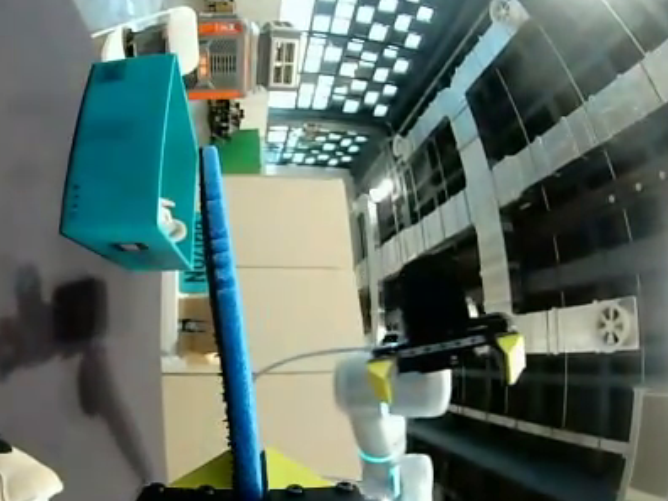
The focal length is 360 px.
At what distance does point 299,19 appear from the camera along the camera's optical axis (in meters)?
5.918

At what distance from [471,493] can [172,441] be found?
5.802 meters

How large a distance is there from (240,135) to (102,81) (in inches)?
288.31

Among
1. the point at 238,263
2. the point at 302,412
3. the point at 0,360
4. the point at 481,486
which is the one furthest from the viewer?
the point at 481,486

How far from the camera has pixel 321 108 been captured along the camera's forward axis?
8.104 meters

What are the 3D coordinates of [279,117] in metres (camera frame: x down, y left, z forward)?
(-3.143, 1.132, 7.894)

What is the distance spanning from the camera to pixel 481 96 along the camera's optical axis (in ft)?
19.605

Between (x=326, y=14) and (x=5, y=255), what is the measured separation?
24.102 ft

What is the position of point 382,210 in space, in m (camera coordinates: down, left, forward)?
(-0.989, -1.177, 8.582)

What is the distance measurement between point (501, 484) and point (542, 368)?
203.6cm

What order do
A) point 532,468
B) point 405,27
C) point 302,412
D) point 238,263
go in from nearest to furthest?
1. point 302,412
2. point 238,263
3. point 532,468
4. point 405,27

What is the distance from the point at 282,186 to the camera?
2.888 meters

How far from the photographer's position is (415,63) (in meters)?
7.206

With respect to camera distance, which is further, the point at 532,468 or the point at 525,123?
the point at 525,123

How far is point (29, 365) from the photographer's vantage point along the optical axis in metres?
0.267

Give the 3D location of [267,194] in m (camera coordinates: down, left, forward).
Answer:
(-0.455, 0.520, 2.824)

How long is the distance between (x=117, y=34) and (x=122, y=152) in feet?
4.749

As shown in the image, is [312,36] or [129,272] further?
[312,36]

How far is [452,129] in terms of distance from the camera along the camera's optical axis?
6.656 meters

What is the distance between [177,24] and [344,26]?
19.595ft

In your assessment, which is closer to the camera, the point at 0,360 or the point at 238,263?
the point at 0,360

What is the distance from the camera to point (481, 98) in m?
5.985

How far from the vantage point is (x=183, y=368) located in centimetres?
205.5
